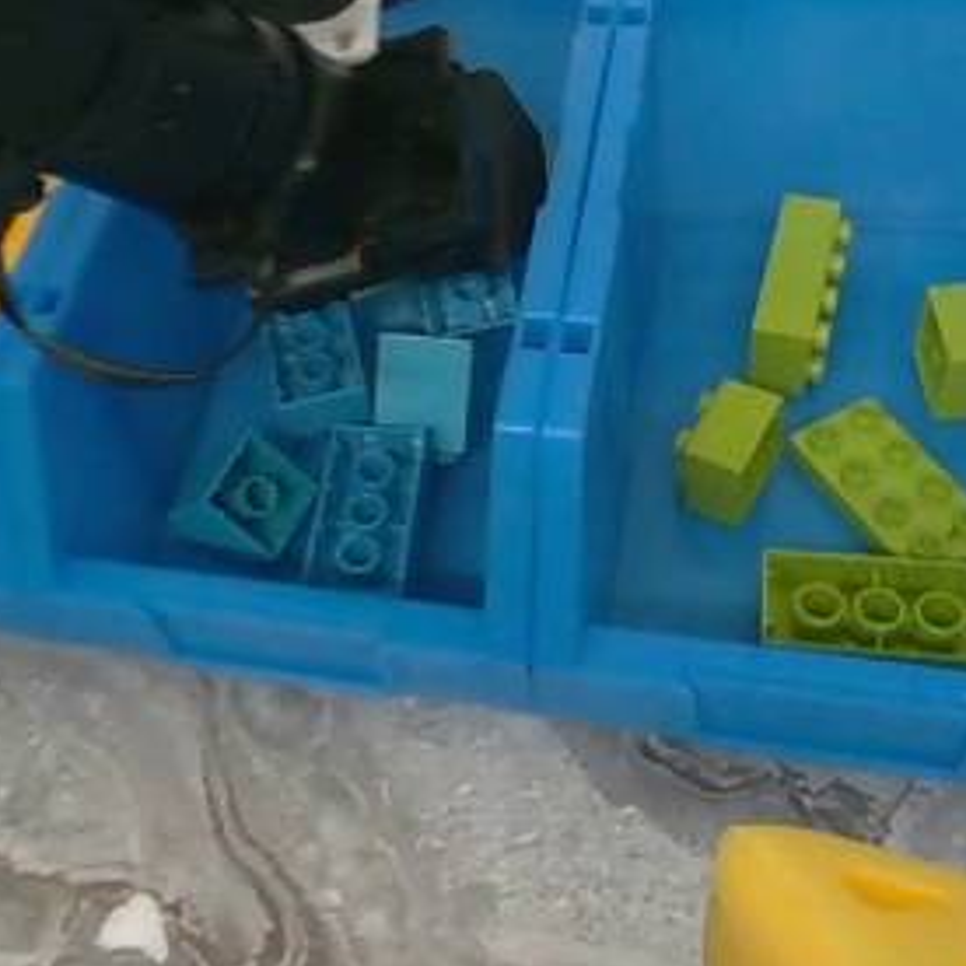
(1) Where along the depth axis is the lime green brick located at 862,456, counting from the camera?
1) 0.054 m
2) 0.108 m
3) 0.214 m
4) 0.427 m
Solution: 4
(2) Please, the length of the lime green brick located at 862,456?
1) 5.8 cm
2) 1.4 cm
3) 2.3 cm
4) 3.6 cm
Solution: 1
